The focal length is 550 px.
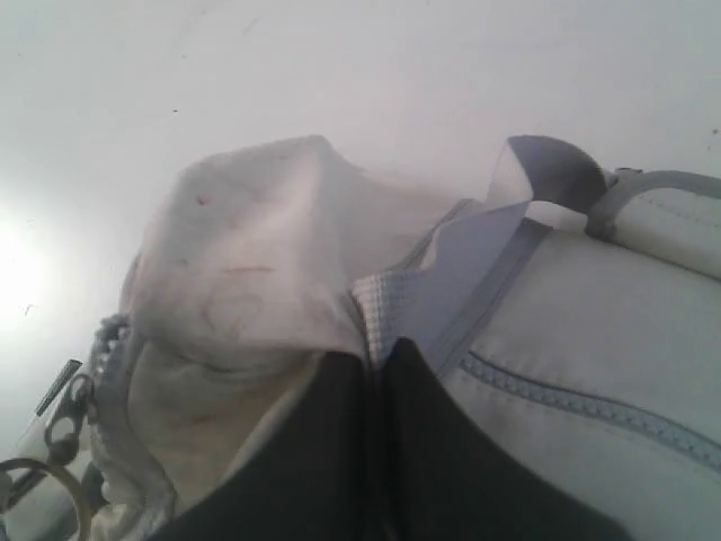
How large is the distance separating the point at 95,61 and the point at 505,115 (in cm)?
37.2

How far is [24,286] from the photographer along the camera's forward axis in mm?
401

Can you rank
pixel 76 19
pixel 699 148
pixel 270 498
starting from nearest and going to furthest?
pixel 270 498
pixel 699 148
pixel 76 19

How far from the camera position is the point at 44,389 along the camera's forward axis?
1.157 ft

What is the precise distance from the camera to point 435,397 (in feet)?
0.297

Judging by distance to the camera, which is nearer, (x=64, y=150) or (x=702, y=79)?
(x=702, y=79)

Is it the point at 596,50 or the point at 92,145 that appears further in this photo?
the point at 92,145

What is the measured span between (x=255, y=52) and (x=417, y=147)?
166 millimetres

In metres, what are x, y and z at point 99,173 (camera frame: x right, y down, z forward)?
(-0.195, -0.055, 0.422)

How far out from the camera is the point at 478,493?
6.4 centimetres

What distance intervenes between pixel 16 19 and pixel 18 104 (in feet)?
0.459

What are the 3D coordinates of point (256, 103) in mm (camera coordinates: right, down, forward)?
(-71, -98, 385)

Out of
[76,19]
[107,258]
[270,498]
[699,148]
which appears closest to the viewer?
[270,498]

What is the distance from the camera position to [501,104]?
0.307 meters

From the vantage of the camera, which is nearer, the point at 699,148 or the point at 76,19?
the point at 699,148

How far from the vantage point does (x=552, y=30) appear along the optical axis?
0.314 meters

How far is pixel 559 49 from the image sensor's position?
307mm

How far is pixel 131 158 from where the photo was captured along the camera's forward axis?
0.414 meters

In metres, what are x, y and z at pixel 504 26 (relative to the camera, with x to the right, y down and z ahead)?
(0.085, -0.129, 0.329)

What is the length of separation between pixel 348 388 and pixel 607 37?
279 mm

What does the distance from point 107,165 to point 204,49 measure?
0.116 meters

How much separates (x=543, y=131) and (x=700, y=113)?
2.73 inches

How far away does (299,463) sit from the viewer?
0.241 feet
